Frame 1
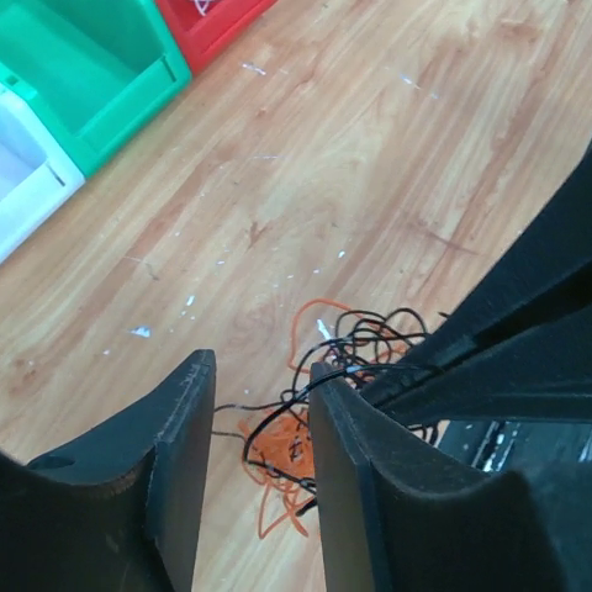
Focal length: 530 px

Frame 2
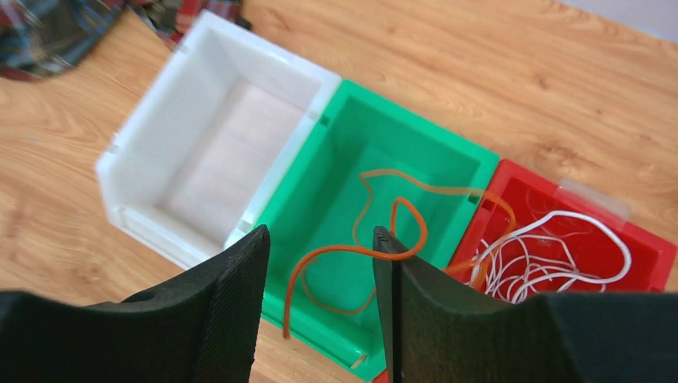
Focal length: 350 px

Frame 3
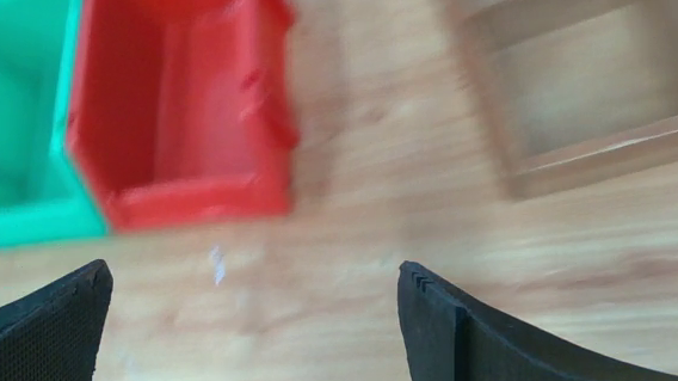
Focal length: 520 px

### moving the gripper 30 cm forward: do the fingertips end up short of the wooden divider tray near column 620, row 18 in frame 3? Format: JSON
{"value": false}

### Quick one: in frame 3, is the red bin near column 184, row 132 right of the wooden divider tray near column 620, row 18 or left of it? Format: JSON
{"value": "left"}

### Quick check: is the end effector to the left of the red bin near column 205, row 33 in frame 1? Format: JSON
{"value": false}

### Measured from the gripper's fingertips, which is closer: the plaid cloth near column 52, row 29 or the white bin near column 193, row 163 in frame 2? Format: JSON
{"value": "white bin"}

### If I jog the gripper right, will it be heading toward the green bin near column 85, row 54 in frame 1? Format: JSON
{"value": false}

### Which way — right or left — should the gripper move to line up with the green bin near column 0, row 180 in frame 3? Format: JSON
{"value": "left"}

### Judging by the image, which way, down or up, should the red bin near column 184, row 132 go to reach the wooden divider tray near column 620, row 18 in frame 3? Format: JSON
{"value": "up"}

